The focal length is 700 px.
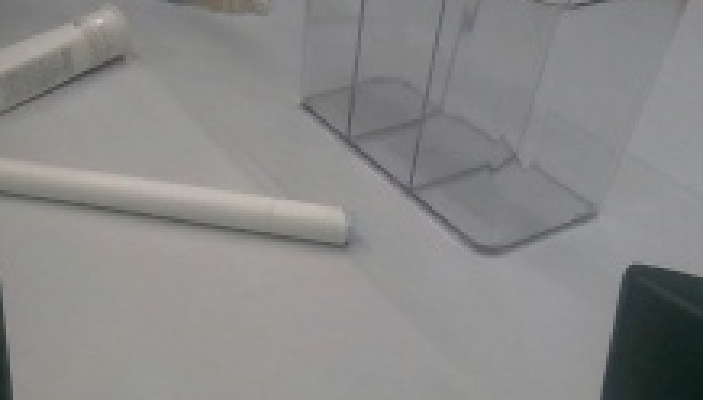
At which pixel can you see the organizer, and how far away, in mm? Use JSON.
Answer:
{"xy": [498, 56], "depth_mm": 220}

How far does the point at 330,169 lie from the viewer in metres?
0.29

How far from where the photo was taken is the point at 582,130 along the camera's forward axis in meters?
0.24

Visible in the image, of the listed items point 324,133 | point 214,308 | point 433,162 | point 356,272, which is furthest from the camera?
point 324,133

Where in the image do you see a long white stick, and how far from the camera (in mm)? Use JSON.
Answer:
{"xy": [159, 201], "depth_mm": 243}

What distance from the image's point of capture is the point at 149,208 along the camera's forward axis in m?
0.24

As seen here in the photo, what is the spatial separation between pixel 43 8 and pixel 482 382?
0.33m

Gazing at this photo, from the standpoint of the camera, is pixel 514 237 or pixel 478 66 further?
pixel 514 237

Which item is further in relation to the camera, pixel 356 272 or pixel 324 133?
pixel 324 133

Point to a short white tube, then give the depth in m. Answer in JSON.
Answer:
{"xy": [37, 59], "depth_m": 0.303}

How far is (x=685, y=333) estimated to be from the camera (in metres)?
0.09

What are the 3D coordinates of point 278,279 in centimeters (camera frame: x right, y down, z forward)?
(-2.4, 2.6, 22.9)

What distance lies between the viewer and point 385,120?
0.28m

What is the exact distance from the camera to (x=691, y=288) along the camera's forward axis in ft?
0.30

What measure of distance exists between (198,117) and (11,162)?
89mm

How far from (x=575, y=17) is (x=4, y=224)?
193 millimetres

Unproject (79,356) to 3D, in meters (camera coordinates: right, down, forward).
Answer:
(-0.079, 0.045, 0.192)

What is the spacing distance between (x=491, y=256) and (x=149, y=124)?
154 millimetres

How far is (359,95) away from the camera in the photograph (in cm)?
28.5

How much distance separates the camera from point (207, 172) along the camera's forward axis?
275mm
